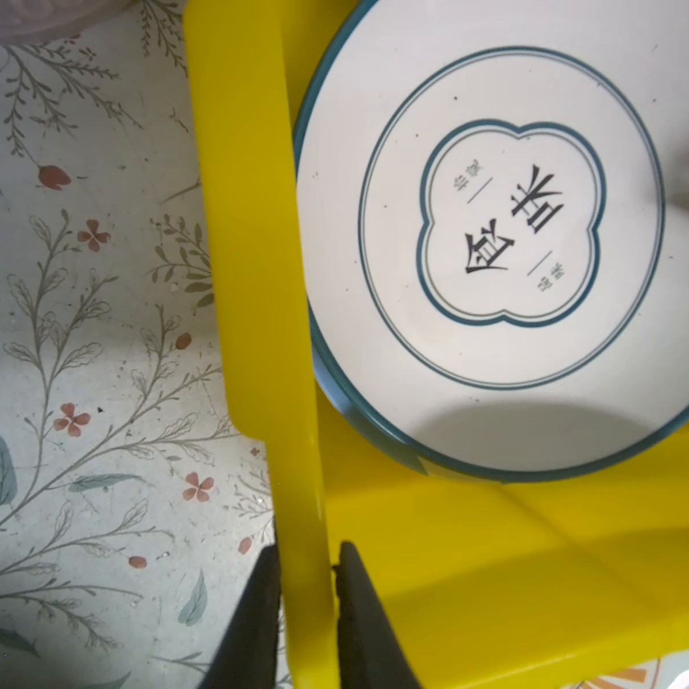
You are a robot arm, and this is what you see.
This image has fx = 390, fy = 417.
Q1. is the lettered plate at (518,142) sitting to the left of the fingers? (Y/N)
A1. N.

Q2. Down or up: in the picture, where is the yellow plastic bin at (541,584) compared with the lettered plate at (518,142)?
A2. Down.

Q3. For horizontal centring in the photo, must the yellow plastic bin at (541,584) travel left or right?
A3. Left.

